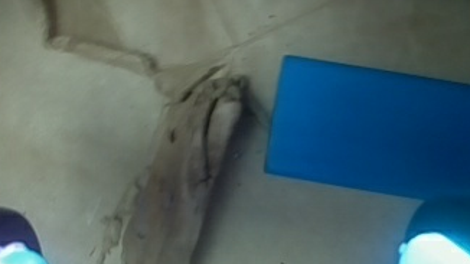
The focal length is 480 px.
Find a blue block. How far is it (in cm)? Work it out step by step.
Pixel: (394, 133)
Opposite edges: (392, 193), (411, 75)
Size in pixels = √((411 − 392)² + (193 − 75)²) = 120 px
True size ≈ 2.8 cm
Distance = focal length × true size ÷ size in pixels = 480 × 2.8 ÷ 120 = 11.2 cm
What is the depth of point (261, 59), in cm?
13.1
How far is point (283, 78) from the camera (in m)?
0.12
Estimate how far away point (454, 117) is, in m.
0.11
